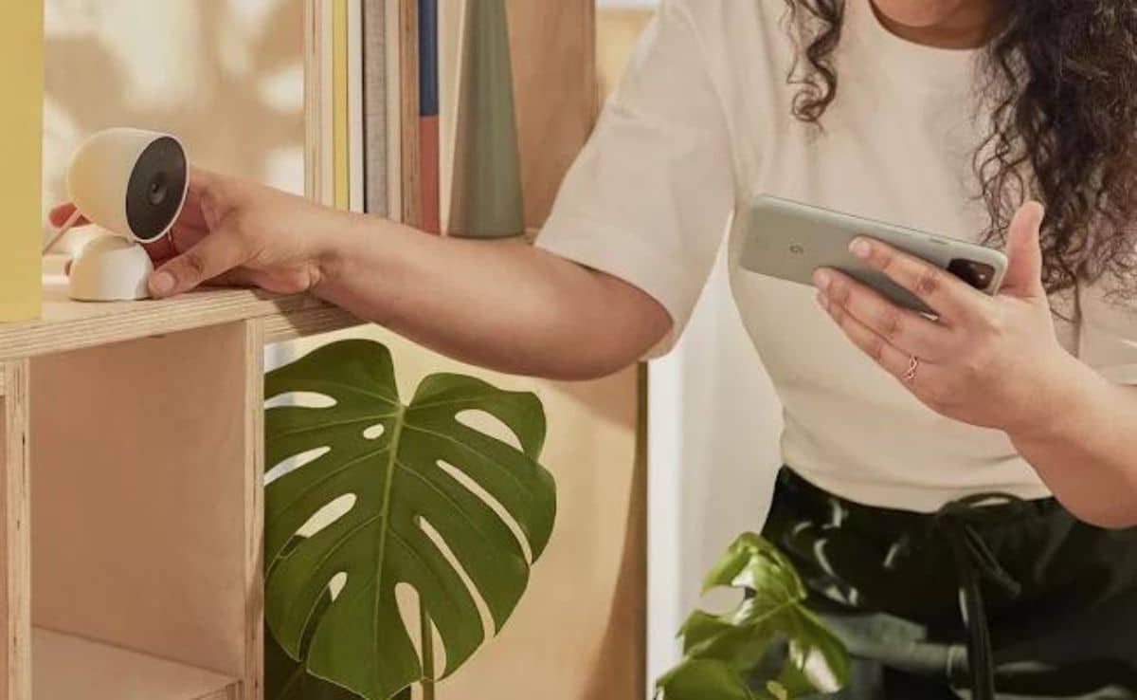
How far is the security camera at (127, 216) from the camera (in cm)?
164.3
